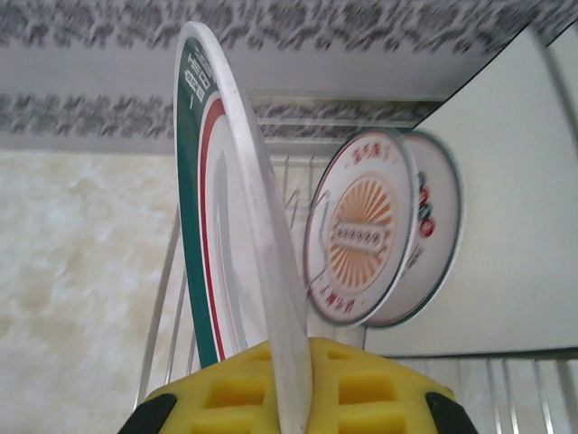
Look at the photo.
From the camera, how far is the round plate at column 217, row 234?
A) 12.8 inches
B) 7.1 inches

B

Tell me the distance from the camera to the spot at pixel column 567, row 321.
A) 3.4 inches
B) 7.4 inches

B

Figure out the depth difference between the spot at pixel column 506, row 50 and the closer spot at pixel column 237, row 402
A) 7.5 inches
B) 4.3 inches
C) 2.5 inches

A

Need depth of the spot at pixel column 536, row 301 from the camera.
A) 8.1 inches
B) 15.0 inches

A

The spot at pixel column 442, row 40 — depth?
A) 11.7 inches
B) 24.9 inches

A

